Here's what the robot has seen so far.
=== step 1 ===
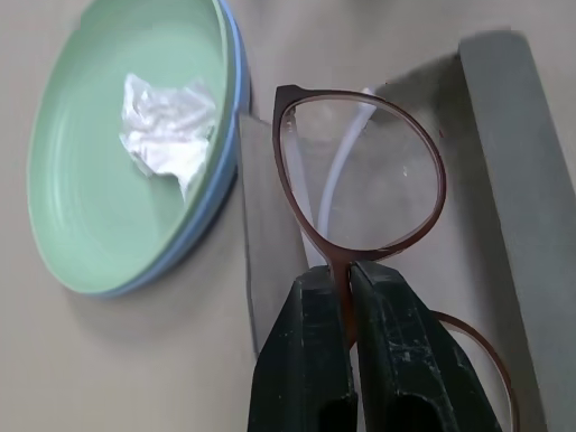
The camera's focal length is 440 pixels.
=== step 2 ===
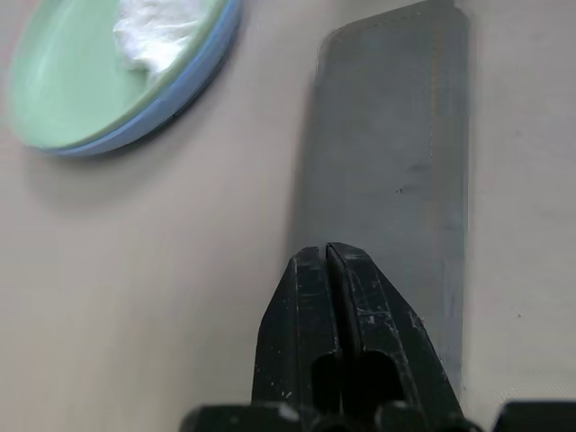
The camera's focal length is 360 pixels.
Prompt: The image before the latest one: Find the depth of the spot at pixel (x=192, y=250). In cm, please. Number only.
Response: 23.7

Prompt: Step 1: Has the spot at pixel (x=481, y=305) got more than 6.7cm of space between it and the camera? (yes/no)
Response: yes

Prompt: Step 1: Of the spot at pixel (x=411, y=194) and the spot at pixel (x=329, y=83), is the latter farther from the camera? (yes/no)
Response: yes

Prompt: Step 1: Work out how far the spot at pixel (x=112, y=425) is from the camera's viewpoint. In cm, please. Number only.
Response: 25.3

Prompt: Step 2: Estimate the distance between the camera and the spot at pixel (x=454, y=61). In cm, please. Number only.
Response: 14.1

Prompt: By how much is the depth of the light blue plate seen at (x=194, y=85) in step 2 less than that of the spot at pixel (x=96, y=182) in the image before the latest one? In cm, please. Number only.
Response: 10.2

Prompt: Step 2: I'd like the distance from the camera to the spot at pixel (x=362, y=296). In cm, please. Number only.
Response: 7.0

